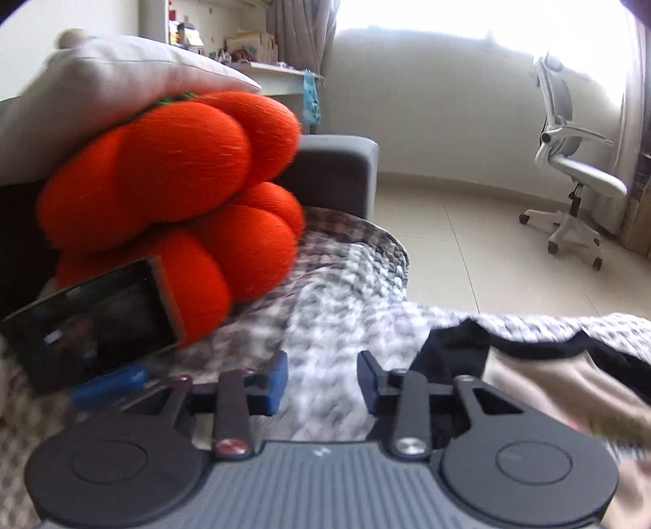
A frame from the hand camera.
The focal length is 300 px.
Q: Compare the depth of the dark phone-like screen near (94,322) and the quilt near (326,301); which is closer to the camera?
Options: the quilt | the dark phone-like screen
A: the dark phone-like screen
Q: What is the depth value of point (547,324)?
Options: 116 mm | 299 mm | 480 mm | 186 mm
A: 299 mm
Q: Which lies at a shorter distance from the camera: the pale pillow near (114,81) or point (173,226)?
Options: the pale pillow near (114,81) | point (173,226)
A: the pale pillow near (114,81)
